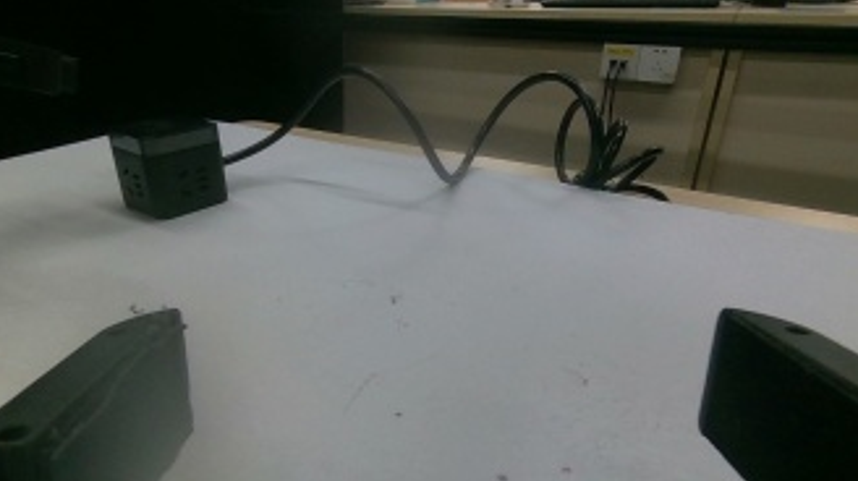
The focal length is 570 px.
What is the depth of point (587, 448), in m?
0.197
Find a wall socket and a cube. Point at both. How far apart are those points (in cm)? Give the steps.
Wall socket: pixel (642, 64), depth ≈ 132.7 cm
Cube: pixel (166, 168), depth ≈ 37.6 cm
Offset across the image ≈ 86.4 cm
Depth offset = 132.7 - 37.6 = 95.1 cm
Total distance = √(offset across the image² + depth offset²) = √(86.4² + 95.1²) = 128.5 cm
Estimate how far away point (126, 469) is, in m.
0.074
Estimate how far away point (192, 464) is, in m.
0.194
